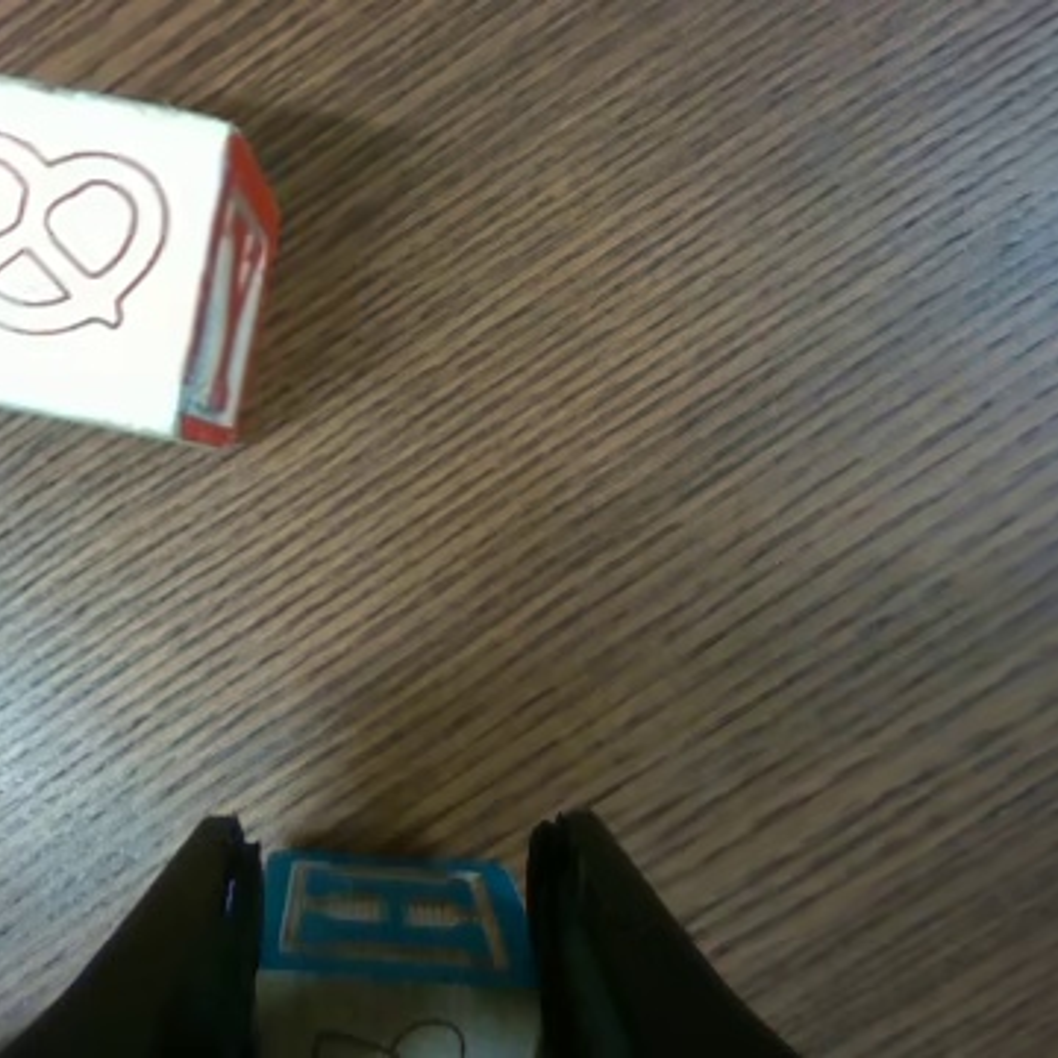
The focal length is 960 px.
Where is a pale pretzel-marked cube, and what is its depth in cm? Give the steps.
Position in the image: (77, 224)
Edges: (42, 413), (103, 96)
Size in the image = √((103 - 42)² + (413 - 96)²) = 323 px
Real size ≈ 2.9 cm
Depth = focal length × real size / size in the image = 960 × 2.9 / 323 = 8.6 cm
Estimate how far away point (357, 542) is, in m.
0.12
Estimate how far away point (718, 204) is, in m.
0.12
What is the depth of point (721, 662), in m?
0.12
